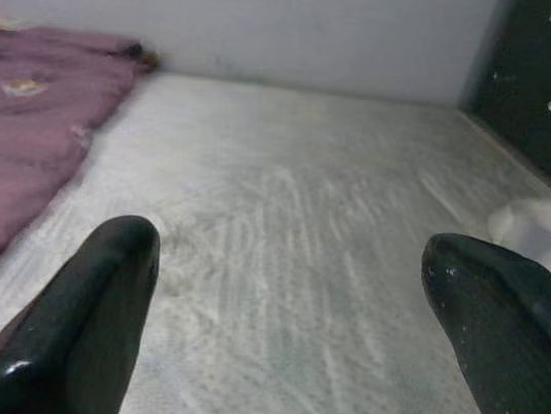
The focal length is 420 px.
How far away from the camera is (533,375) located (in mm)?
66

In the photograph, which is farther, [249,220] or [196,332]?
[249,220]

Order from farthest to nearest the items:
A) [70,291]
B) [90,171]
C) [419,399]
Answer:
1. [90,171]
2. [419,399]
3. [70,291]

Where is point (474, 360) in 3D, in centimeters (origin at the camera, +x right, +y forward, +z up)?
(3.9, 8.3, -3.0)

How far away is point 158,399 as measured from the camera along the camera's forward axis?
45.5 centimetres

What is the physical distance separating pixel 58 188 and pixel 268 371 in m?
0.514

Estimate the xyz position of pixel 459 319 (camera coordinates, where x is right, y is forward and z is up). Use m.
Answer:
(0.038, 0.088, -0.023)

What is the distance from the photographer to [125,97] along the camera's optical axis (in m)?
1.157

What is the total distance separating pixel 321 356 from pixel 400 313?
0.511 feet

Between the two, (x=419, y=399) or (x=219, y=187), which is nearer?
(x=419, y=399)

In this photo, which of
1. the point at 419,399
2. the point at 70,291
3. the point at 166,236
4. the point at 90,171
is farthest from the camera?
the point at 90,171

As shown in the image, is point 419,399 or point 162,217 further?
point 162,217

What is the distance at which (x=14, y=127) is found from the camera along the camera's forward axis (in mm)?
882

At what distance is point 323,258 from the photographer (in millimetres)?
699

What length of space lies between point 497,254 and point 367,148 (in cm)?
104.6

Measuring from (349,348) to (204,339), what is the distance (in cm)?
18.8

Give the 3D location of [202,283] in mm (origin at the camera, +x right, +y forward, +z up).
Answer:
(-107, 611, -112)

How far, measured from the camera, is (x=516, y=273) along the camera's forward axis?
75 mm

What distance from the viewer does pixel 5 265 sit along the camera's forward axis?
0.587m

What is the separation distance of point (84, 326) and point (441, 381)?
558mm

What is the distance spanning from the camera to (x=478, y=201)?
3.109 ft

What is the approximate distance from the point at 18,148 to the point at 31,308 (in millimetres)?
895

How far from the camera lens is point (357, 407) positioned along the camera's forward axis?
0.480 meters
